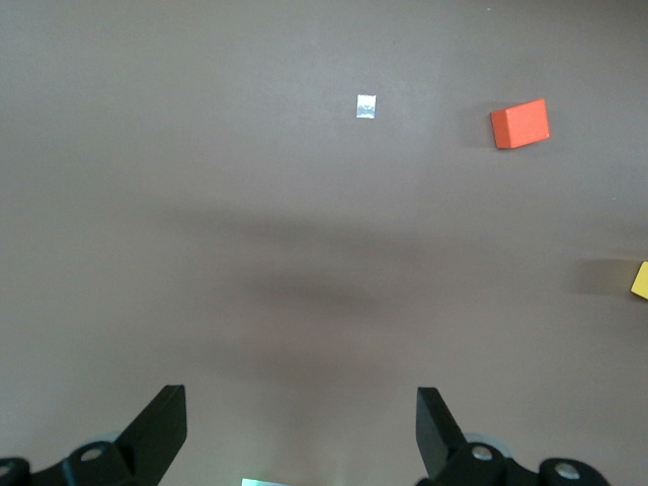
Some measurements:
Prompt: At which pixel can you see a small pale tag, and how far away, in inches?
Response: (367,106), 20.8 inches

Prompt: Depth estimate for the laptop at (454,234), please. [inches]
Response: No laptop in this image

